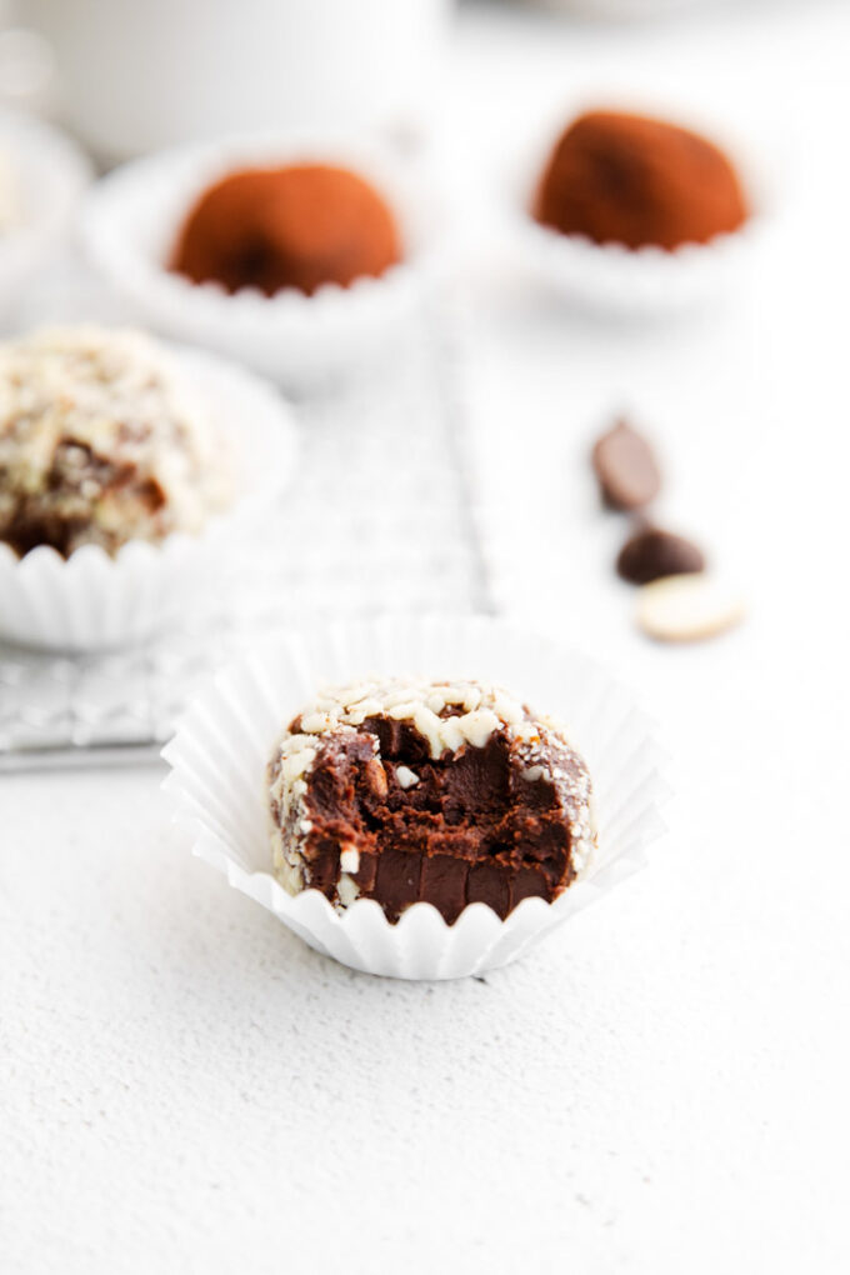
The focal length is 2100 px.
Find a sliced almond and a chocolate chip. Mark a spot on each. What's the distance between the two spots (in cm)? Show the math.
Sliced almond: at (688, 608), depth ≈ 24.8 cm
Chocolate chip: at (626, 468), depth ≈ 26.9 cm
Gap in the image plane ≈ 1.9 cm
Depth gap = 26.9 − 24.8 = 2.1 cm
Straight-line distance = √(gap in the image plane² + depth gap²) = √(1.9² + 2.1²) = 2.8 cm
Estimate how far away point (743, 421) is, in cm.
28.9
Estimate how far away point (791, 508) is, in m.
0.271
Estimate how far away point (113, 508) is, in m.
0.229
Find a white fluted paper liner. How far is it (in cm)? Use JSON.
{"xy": [423, 650], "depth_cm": 22.0}
